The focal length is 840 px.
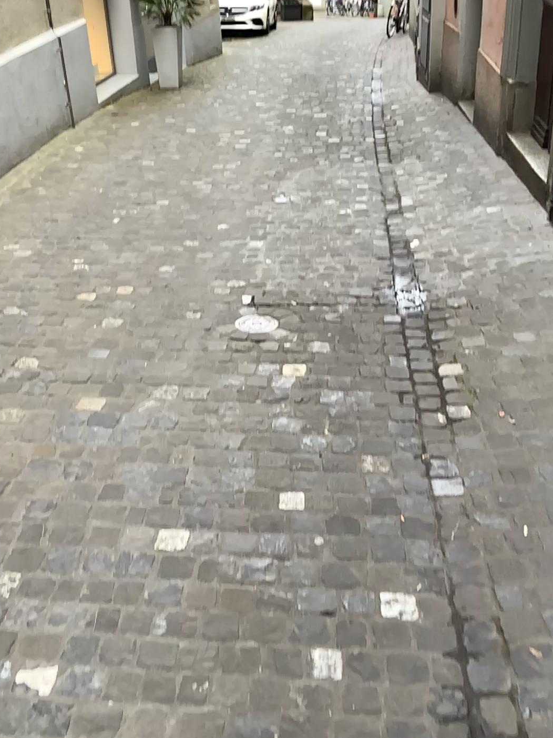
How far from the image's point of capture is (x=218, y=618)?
80.6 inches

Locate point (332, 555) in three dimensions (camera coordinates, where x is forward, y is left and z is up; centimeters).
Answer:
(225, -15, -50)

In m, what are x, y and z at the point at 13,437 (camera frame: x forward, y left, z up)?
(2.80, 0.88, -0.23)

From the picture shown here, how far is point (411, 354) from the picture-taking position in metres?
3.28

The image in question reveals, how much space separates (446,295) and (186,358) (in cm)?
124

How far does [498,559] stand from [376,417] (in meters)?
0.79

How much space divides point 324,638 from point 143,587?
0.49m

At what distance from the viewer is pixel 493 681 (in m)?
1.88

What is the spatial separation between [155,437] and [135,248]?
1.83 m

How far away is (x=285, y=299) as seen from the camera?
3.76 m

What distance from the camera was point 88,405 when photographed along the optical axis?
2.97 metres

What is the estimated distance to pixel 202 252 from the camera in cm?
430

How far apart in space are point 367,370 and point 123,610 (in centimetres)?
146

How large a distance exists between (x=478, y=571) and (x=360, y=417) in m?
0.83

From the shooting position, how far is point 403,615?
206 cm

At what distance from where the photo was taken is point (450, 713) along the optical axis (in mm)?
1812

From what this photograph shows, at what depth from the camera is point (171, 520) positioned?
94.3 inches

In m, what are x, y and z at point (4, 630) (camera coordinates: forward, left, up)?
(2.02, 0.65, -0.63)
